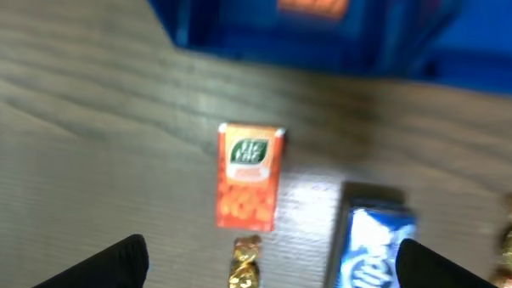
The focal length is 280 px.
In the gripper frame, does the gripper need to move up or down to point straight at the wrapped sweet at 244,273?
In the gripper frame, pointing straight at the wrapped sweet at 244,273 requires the gripper to move down.
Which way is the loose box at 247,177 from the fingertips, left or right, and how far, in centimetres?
For the loose box at 247,177: 1.6 centimetres to the left.
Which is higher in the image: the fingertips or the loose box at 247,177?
In the image, the loose box at 247,177 appears higher than the fingertips.
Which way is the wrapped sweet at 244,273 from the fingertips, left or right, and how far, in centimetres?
For the wrapped sweet at 244,273: 1.9 centimetres to the left.
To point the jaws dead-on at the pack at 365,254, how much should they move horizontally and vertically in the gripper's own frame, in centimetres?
To line the gripper up with the pack at 365,254 in its own frame, it should move 5.4 centimetres to the right and 4.7 centimetres down.
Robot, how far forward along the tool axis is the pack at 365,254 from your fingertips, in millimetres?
48 millimetres in the pointing direction.
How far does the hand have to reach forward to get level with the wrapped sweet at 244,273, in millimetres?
The wrapped sweet at 244,273: 58 millimetres.
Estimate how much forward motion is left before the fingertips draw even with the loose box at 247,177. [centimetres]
Something like 7.3 centimetres.
